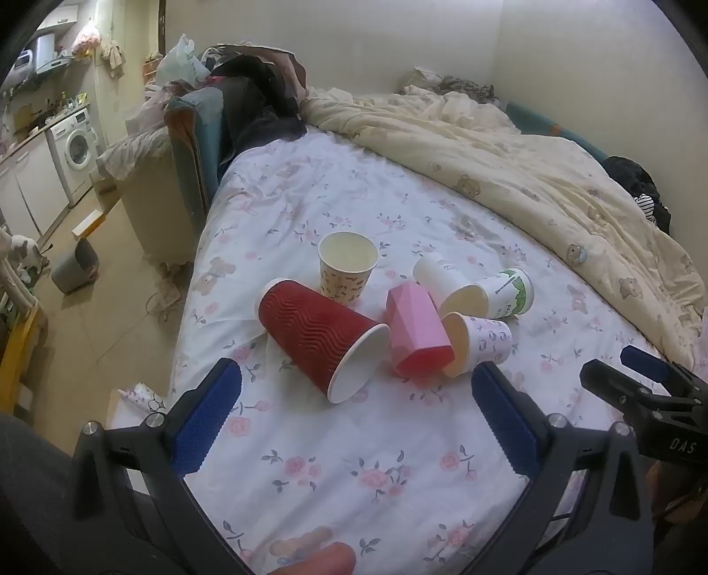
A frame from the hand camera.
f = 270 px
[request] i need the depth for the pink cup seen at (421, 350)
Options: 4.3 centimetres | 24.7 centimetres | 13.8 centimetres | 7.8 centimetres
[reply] 24.7 centimetres
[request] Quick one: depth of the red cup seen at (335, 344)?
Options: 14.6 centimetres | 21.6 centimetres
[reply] 21.6 centimetres
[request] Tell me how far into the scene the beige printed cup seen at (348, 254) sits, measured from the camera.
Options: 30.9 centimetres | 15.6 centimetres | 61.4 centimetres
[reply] 30.9 centimetres
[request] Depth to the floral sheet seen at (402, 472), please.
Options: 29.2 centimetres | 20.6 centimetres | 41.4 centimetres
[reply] 20.6 centimetres
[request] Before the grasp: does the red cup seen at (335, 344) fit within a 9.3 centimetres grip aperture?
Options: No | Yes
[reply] Yes
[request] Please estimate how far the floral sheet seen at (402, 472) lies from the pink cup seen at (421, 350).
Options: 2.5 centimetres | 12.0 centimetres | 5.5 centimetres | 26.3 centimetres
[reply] 12.0 centimetres
